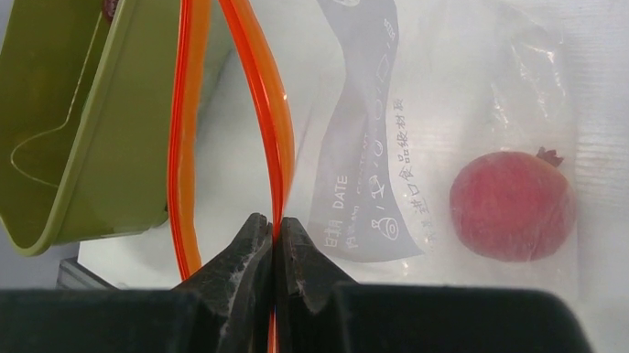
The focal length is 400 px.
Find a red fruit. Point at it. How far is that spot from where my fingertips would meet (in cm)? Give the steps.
Where the fingertips would meet: pixel (274, 223), depth ~ 14.9 cm
Red fruit: pixel (511, 192), depth ~ 29.5 cm
Forward = object depth - fingertip depth = 29.5 - 14.9 = 14.6 cm
Right of the fingertips ~ 17.6 cm
Down from the fingertips ~ -0.5 cm
Distance = sqrt(forward**2 + right**2 + down**2) = sqrt(14.6**2 + 17.6**2 + (-0.5)**2) = 22.9 cm
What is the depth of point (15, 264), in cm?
68.5
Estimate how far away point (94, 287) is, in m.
0.65
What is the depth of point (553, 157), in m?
0.28
